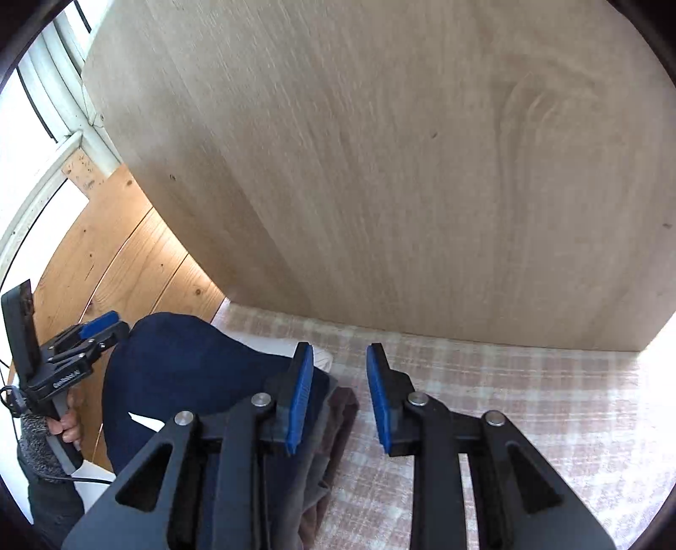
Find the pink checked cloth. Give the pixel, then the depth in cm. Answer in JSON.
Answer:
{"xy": [528, 402], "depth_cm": 15.6}

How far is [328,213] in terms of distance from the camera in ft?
0.477

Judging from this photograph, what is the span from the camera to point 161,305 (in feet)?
0.996

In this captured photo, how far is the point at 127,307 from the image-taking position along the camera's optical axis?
0.265 m

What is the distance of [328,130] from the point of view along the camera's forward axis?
102 millimetres

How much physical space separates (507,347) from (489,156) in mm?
172

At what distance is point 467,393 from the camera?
186mm

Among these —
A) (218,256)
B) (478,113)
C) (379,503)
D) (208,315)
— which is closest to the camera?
(478,113)

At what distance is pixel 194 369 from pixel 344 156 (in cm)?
15.3

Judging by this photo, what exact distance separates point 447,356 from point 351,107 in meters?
0.204

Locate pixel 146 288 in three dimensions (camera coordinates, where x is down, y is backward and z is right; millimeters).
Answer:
(9, -288, -266)

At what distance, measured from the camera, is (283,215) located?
6.39 inches

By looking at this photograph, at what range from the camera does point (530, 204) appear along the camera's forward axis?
8.8 cm

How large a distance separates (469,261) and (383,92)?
0.318 feet

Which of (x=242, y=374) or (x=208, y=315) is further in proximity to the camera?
(x=208, y=315)

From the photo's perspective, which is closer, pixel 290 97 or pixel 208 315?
pixel 290 97

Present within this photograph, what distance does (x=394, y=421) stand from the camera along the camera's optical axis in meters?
0.071

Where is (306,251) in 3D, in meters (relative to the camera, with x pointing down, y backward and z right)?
(-0.022, -0.184, -0.024)
